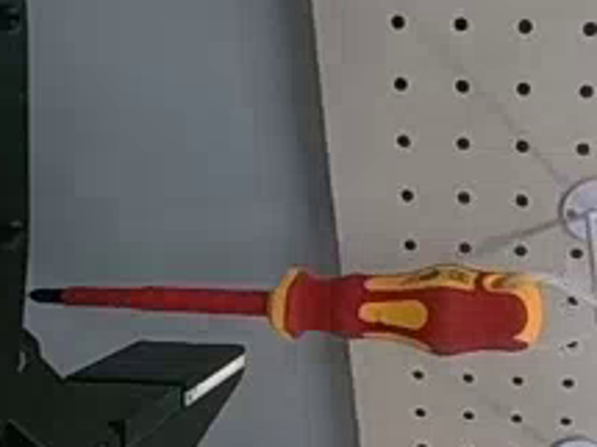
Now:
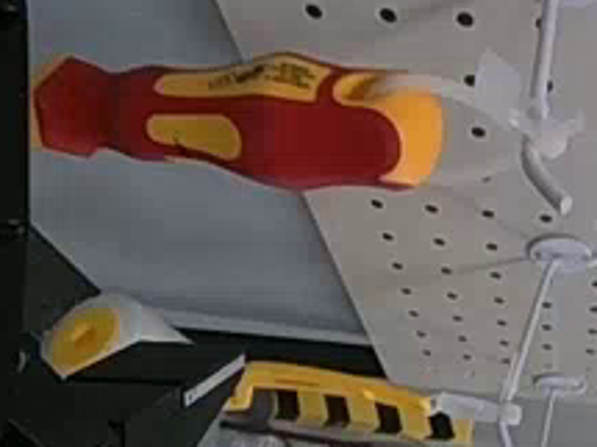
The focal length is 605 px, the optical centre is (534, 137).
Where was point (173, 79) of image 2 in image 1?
[375, 280]
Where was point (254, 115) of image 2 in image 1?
[437, 299]
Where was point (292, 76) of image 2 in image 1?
[457, 276]
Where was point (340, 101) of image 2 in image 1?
[489, 289]
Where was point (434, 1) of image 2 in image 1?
[501, 238]
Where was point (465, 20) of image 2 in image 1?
[520, 252]
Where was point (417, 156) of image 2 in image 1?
[535, 325]
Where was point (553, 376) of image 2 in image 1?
out of view
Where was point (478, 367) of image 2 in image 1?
out of view
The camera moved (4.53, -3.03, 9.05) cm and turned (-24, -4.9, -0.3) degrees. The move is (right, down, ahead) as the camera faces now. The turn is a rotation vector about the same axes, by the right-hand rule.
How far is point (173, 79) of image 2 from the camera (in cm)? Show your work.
Same point in image 1: (375, 280)
Lens distortion: small
With the camera's turn undone = (375, 280) rotated by (24, 4.9, 0.3) degrees = (431, 22)
Disparity in x = 431 - 173 = 258 px
Pixels from centre = 431 - 534 = -103 px
Depth = (focal length · move right - pixels from centre · move ahead) / disparity = (605 · 4.53 - (-103) · 9.05) / 258 = (2740.65 - (-932.15)) / 258 = 3672.8 / 258 = 14.2 cm
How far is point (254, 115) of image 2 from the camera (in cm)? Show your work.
Same point in image 1: (437, 299)
Lens distortion: small
With the camera's turn undone = (437, 299) rotated by (24, 4.9, 0.3) degrees = (492, 40)
Disparity in x = 492 - 254 = 238 px
Pixels from centre = 492 - 534 = -42 px
Depth = (focal length · move right - pixels from centre · move ahead) / disparity = (605 · 4.53 - (-42) · 9.05) / 238 = (2740.65 - (-380.1)) / 238 = 3120.75 / 238 = 13.1 cm
